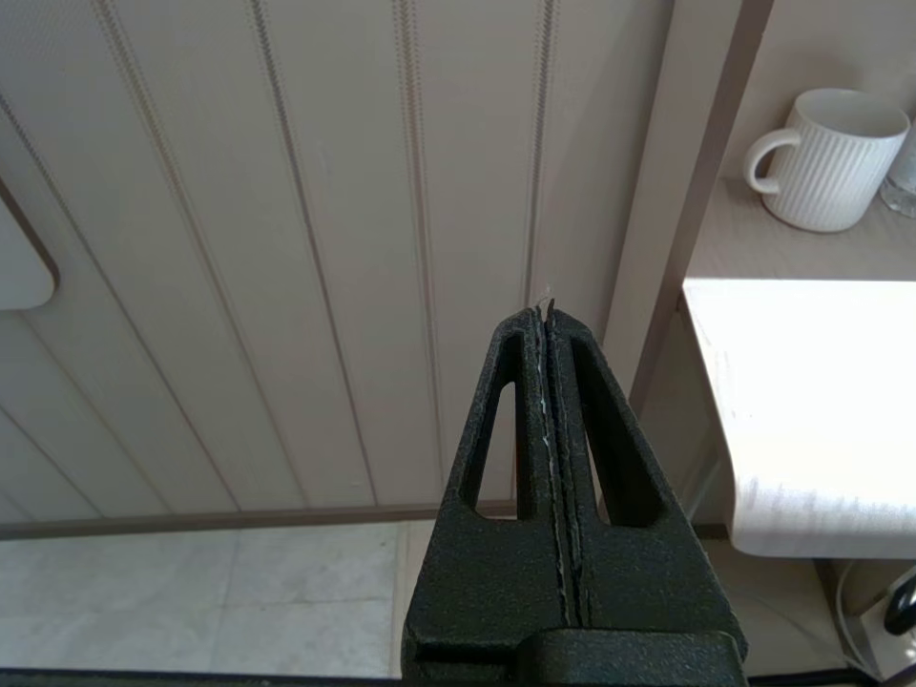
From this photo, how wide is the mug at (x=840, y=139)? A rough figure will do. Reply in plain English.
The span of the mug at (x=840, y=139) from edge to edge is 0.10 m.

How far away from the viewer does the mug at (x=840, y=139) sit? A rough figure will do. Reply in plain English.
Relative to the camera, the mug at (x=840, y=139) sits at a depth of 0.50 m.

